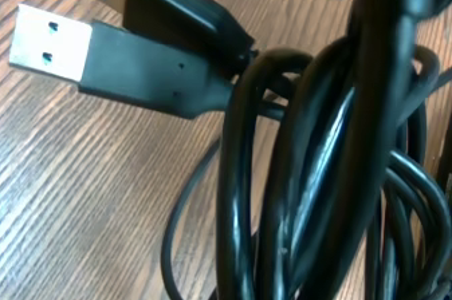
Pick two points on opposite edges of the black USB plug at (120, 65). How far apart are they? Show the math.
True size ≈ 1.6 cm
Edge pixels: (112, 98), (129, 32)
Apparent size = √((129 - 112)² + (98 - 32)²) = 68 px
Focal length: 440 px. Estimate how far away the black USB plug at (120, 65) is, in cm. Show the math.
Distance = focal length × true size / apparent size = 440 × 1.6 / 68 = 10.4 cm
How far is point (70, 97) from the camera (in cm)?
26.1
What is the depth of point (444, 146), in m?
0.419
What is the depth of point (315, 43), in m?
0.370
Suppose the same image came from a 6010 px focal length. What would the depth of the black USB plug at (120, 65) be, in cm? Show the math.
Distance = focal length × true size / apparent size = 6010 × 1.6 / 68 = 141.4 cm
